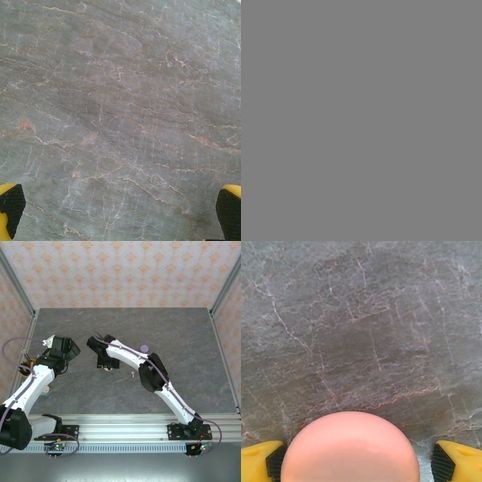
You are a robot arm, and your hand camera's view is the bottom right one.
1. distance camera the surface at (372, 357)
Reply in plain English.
81 millimeters from the camera.
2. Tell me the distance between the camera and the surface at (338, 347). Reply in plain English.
I'd say 79 millimeters.
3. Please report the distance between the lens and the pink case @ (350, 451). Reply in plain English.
It's 72 millimeters away.
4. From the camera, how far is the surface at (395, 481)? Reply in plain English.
The camera is 72 millimeters from the surface at (395, 481).
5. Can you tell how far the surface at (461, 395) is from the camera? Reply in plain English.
Approximately 86 millimeters.
